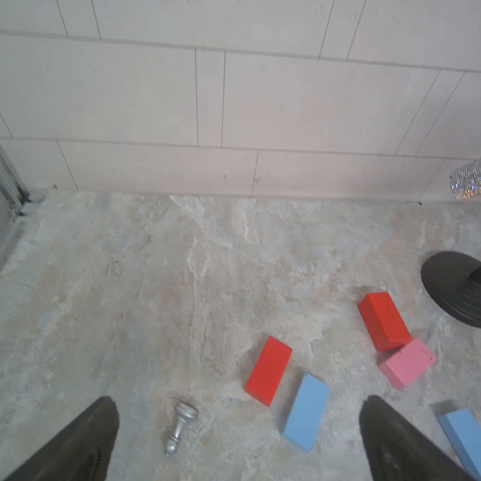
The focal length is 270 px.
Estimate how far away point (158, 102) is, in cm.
38.4
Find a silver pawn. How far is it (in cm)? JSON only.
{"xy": [187, 413], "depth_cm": 24.0}
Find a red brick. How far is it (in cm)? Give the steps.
Pixel: (391, 336)
Edges: (367, 328), (399, 314)
Apparent size = √((399 − 367)² + (328 − 314)²) = 35 px
Real size ≈ 3.8 cm
Depth = focal length × real size ÷ apparent size = 270 × 3.8 ÷ 35 = 29.3 cm
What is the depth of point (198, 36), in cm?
33.4
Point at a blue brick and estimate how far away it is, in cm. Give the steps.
Pixel: (302, 426)
Edges: (292, 407), (321, 418)
Apparent size = √((321 − 292)² + (418 − 407)²) = 31 px
Real size ≈ 2.8 cm
Depth = focal length × real size ÷ apparent size = 270 × 2.8 ÷ 31 = 24.4 cm
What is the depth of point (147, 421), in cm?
25.4
